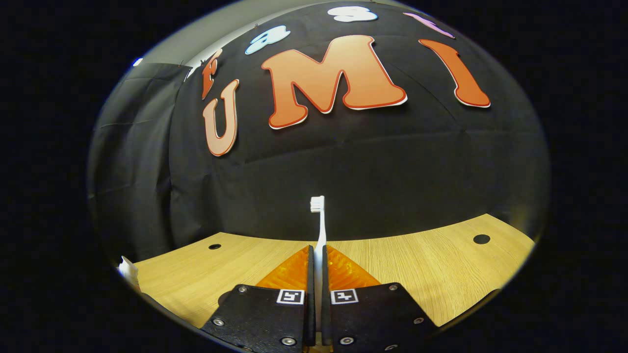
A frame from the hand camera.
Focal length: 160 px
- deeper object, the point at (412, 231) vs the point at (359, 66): The point at (412, 231)
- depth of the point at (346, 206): 38 centimetres
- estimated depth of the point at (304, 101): 35 centimetres
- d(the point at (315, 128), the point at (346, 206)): 23 centimetres
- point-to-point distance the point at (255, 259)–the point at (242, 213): 23 centimetres
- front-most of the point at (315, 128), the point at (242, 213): The point at (315, 128)
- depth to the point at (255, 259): 36 centimetres
